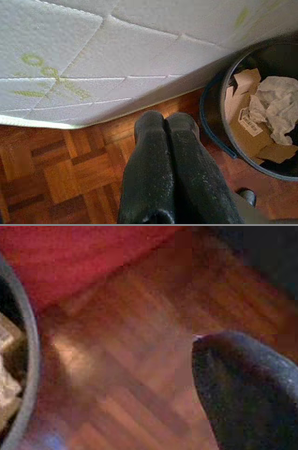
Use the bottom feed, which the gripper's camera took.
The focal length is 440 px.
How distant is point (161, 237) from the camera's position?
2.149ft

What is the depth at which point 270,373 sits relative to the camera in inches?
3.13

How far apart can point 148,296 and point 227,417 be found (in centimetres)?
59.6

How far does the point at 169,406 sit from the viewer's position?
2.179 feet

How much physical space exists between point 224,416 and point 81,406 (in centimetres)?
56.4

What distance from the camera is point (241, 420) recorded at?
0.09 m

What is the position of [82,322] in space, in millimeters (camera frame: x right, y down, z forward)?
(-102, -25, 664)

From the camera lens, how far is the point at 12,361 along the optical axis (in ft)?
1.56

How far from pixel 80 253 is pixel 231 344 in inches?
17.97

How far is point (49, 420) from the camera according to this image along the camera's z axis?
623 millimetres

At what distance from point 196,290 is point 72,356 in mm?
218

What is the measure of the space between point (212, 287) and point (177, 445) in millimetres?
246

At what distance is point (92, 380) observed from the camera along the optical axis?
649 mm

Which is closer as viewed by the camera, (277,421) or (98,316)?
(277,421)

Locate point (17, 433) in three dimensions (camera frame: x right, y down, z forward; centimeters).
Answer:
(-11.6, 8.5, 37.4)

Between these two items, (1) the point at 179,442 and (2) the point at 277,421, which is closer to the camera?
(2) the point at 277,421

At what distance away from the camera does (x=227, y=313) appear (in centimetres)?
69.6

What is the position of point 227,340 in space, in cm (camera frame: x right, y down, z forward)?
(1.6, 0.0, 9.5)

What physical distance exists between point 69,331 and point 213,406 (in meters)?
0.57

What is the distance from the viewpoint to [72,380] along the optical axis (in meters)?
0.65

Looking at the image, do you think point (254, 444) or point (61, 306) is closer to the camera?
point (254, 444)
